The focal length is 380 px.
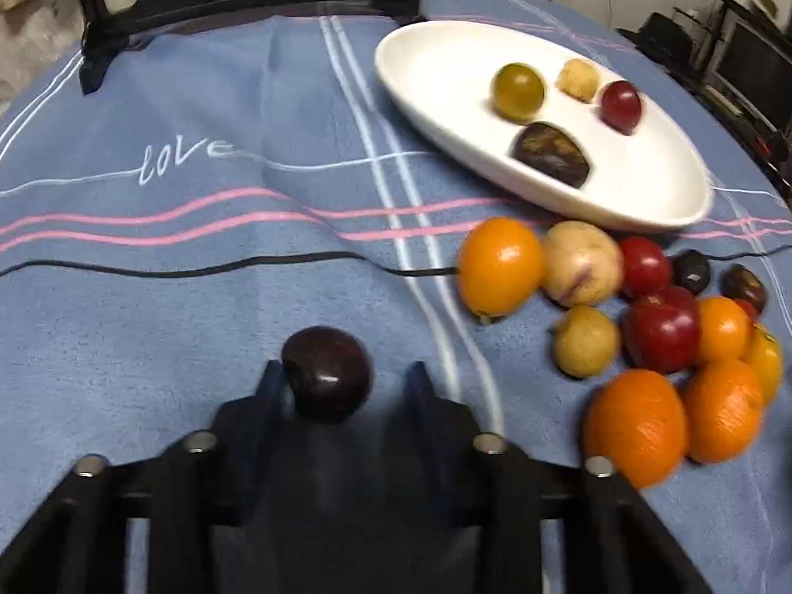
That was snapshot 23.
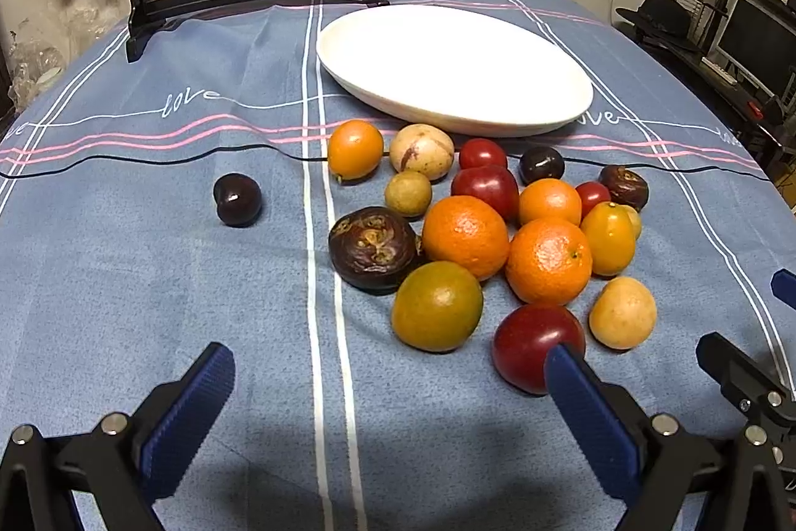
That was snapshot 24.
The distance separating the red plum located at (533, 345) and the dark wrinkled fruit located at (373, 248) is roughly 86 mm.
